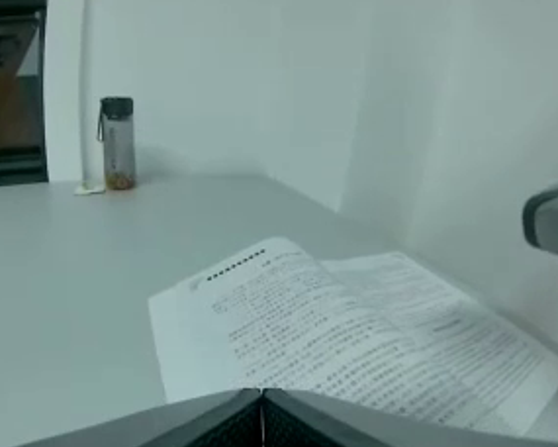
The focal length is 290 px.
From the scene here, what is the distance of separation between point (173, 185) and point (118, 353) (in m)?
0.529

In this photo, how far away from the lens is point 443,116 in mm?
623

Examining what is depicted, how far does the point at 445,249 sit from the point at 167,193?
633 millimetres

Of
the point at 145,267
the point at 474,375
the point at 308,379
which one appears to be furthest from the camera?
the point at 145,267

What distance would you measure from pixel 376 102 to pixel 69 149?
0.689 meters

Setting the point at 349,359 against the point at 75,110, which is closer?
the point at 349,359

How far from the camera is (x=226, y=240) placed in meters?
0.406

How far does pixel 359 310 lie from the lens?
0.215m

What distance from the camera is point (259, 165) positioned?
35.15 inches

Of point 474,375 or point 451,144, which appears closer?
point 474,375

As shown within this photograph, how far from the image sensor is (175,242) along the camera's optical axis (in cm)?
38.3

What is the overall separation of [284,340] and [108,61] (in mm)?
745

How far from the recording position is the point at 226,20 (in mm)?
699

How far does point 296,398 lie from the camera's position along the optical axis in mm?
95

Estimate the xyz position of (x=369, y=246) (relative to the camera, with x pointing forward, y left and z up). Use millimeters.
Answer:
(447, -139, -33)

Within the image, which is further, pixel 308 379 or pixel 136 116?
pixel 136 116

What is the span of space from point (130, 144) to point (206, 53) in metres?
0.326

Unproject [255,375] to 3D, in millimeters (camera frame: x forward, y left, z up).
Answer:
(181, 15, -101)

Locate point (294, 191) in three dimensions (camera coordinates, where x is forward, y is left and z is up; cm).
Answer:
(72.4, -3.9, 8.0)

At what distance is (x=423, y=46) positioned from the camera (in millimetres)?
550

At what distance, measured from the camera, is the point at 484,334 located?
25.4 centimetres

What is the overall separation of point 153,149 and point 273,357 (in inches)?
27.30

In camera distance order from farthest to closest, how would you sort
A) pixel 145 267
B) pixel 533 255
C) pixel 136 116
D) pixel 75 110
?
pixel 136 116, pixel 75 110, pixel 533 255, pixel 145 267
